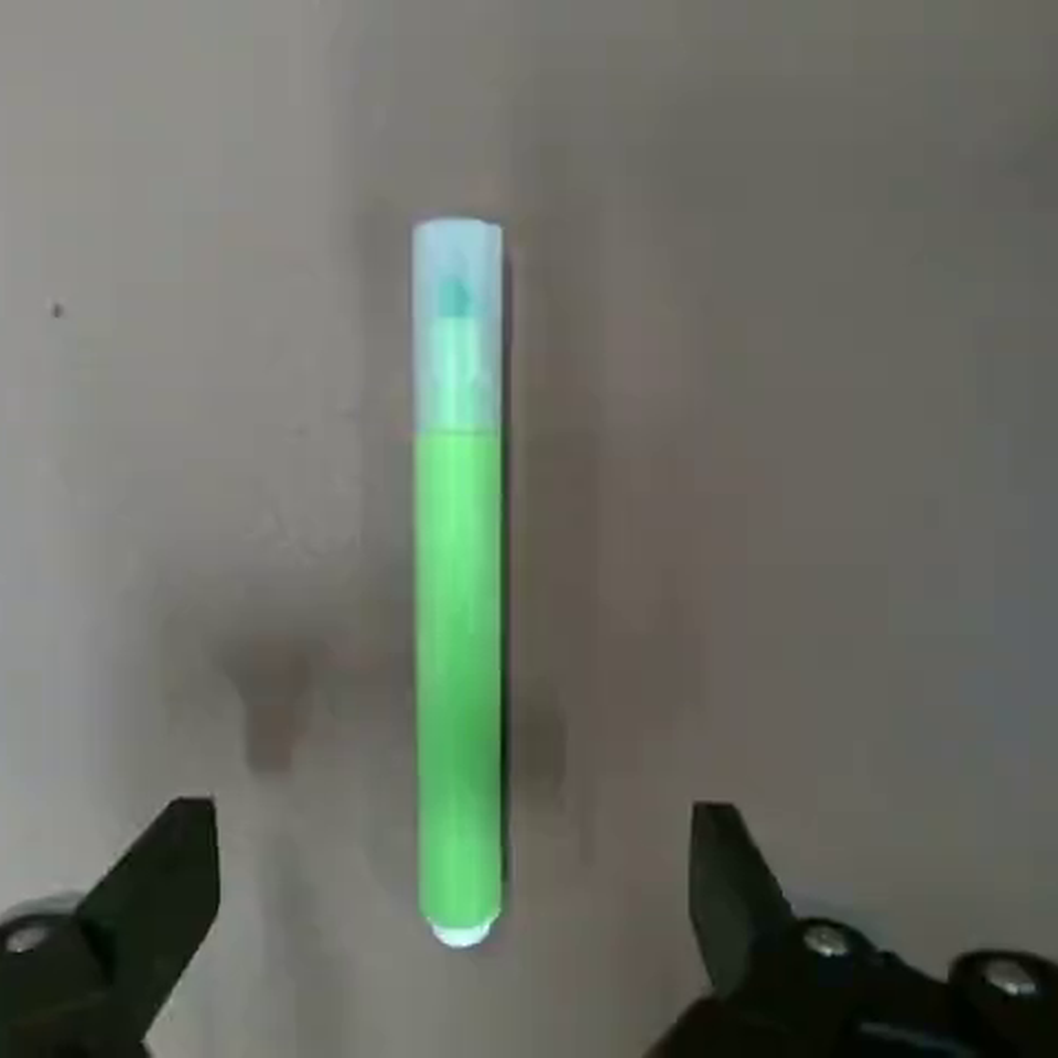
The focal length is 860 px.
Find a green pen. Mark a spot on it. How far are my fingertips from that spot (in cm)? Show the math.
Where the fingertips would meet: at (459, 818), depth ≈ 15.6 cm
Green pen: at (459, 598), depth ≈ 15.5 cm
Forward = object depth − fingertip depth = 15.5 − 15.6 = -0.1 cm
Right of the fingertips ≈ 0.0 cm
Down from the fingertips ≈ -4.0 cm
Total distance = √(forward² + right² + down²) = √((-0.1)² + 0.0² + (-4.0)²) = 4.0 cm
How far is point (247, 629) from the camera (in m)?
0.161
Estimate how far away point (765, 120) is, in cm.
14.6
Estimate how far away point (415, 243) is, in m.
0.145
